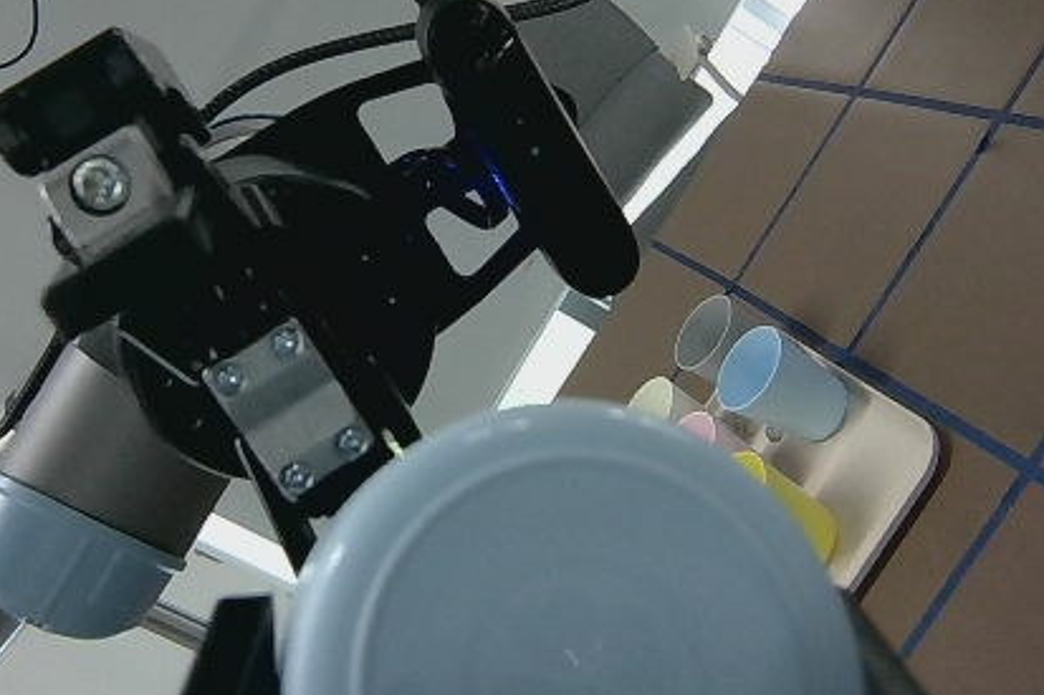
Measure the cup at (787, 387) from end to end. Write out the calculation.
Physical size ≈ 10.4 cm
Opposite edges: (725, 356), (843, 415)
Size in the image = √((843 − 725)² + (415 − 356)²) = 132 px
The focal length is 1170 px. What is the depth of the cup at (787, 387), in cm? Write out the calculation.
Distance = focal length × physical size / size in the image = 1170 × 10.4 / 132 = 92.2 cm
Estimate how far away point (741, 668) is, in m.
0.118
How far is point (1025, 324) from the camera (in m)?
0.834
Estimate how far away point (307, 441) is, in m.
0.224
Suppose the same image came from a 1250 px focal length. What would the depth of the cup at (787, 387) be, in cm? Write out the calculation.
Distance = focal length × physical size / size in the image = 1250 × 10.4 / 132 = 98.5 cm
